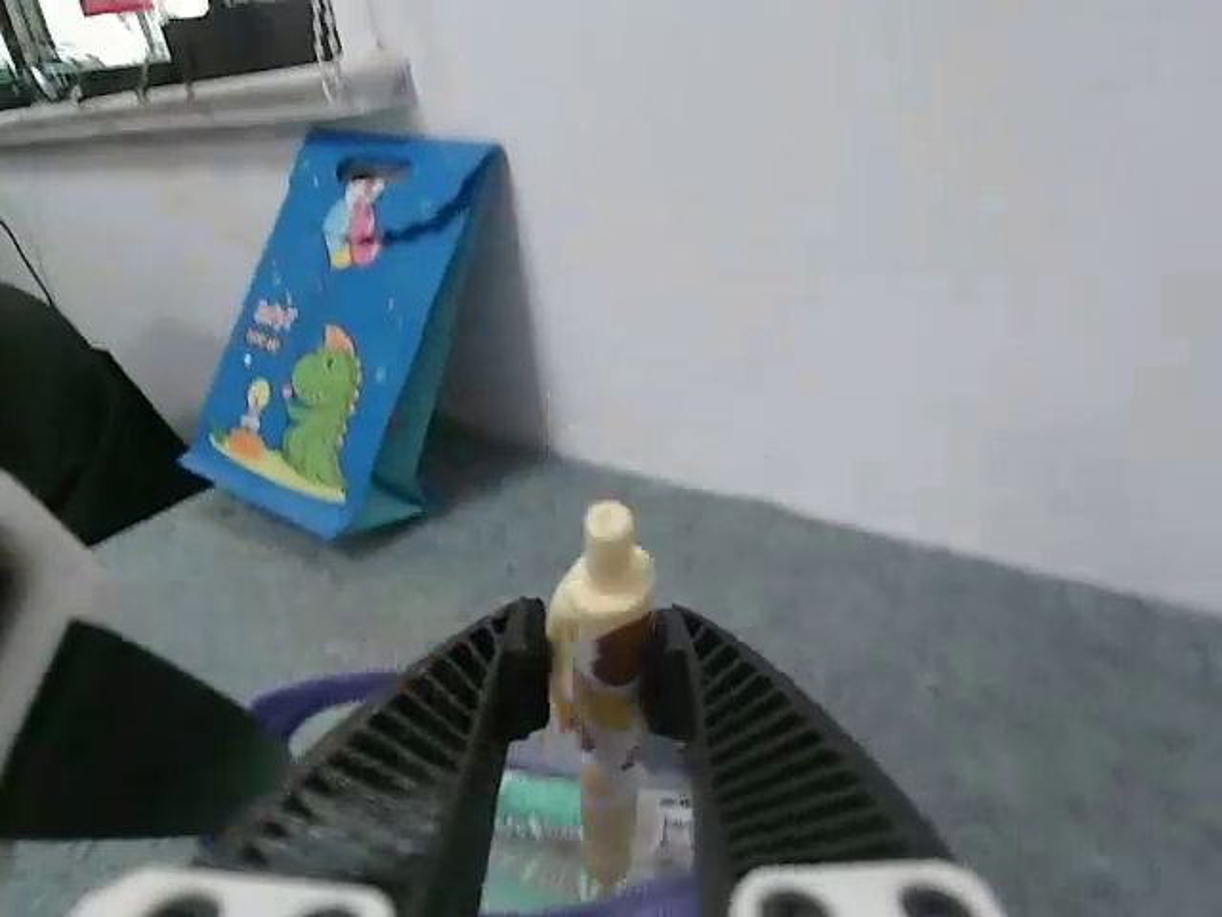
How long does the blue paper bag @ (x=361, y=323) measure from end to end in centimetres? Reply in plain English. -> My estimate is 26.5 cm.
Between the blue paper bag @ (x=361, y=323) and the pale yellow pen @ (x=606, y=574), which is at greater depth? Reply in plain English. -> Looks like the blue paper bag.
